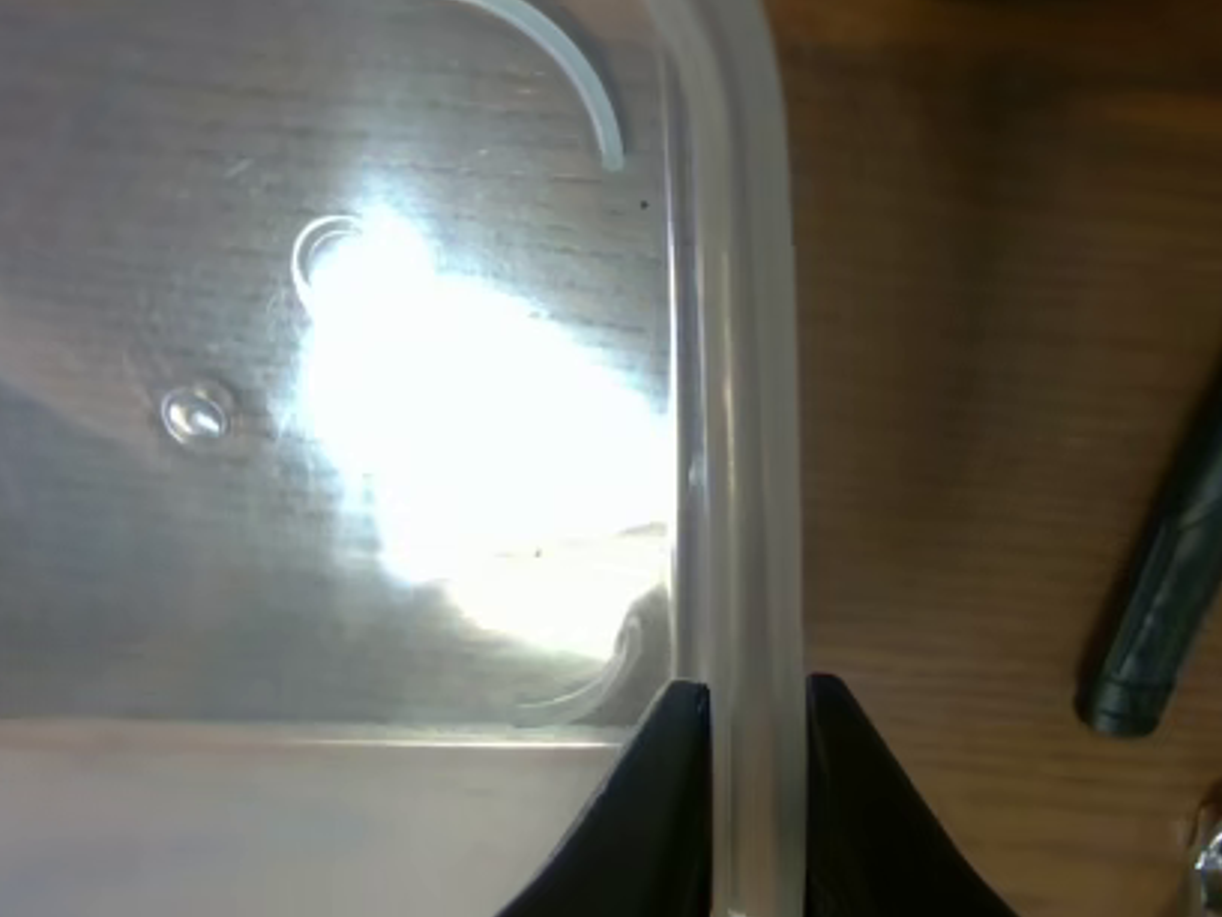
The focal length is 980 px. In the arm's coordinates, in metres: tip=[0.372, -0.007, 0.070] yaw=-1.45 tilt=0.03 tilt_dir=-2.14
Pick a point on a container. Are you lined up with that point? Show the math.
Container: at (298, 412)
Going straight down, the gripper lands at: (727, 395)
Error right in the image ≈ -0.075 m
Error up in the image ≈ -0.004 m
Image right, in the arm's axes = (cos(yaw), sin(yaw)) = (cos(-1.45), sin(-1.45)) = (0.121, -0.993)
Image up, in the arm's axes = (-sin(yaw), cos(yaw)) = (0.993, 0.121)
Move = error right × image right + error up × image up = -0.075 × (0.121, -0.993) + (-0.004) × (0.993, 0.121) = (-0.013, 0.074) m
Goal = tip + move = (0.372, -0.007) + (-0.013, 0.074) = (0.359, 0.067) m
Length of the move = √((-0.013)² + 0.074²) = 0.075 m
Lined up (within 0.02 m)? 0.075 ≥ 0.02, so no
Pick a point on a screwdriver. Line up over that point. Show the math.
Screwdriver: at (1220, 465)
Going straight down, the gripper lands at: (727, 395)
Error right in the image ≈ 0.084 m
Error up in the image ≈ -0.009 m
Image right, in the arm's axes = (cos(yaw), sin(yaw)) = (cos(-1.45), sin(-1.45)) = (0.121, -0.993)
Image up, in the arm's axes = (-sin(yaw), cos(yaw)) = (0.993, 0.121)
Move = error right × image right + error up × image up = 0.084 × (0.121, -0.993) + (-0.009) × (0.993, 0.121) = (0.001, -0.085) m
Goal = tip + move = (0.372, -0.007) + (0.001, -0.085) = (0.373, -0.092) m
Length of the move = √(0.001² + (-0.085)²) = 0.085 m
Lined up before moving (within 0.02 m)? 0.085 ≥ 0.02, so no
